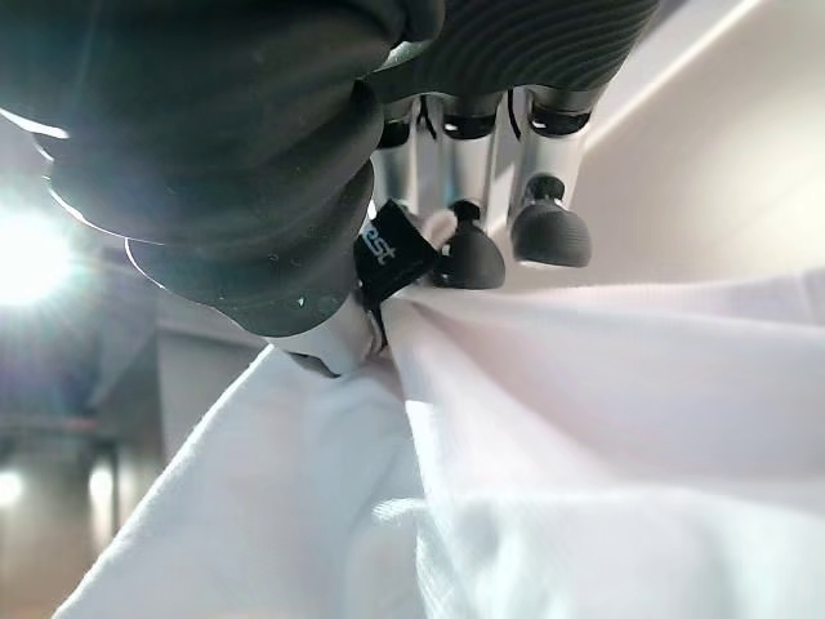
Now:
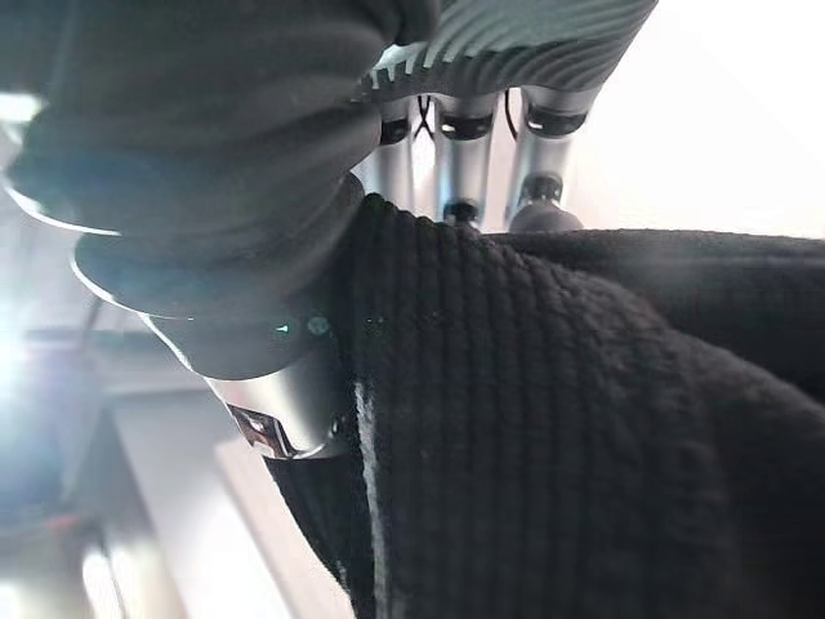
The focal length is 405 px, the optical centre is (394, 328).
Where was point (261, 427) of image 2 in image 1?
on the gripper
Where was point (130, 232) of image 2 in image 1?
on the gripper
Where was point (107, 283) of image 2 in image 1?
on the gripper
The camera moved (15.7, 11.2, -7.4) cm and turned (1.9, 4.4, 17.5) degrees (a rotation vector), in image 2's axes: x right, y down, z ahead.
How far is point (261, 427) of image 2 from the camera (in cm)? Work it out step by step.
Same point in image 1: it moves with the camera, so can't triangulate
Depth by eye ~ 8.1 cm
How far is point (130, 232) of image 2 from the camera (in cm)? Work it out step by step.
Same point in image 1: it moves with the camera, so can't triangulate
Depth by eye ~ 6.2 cm
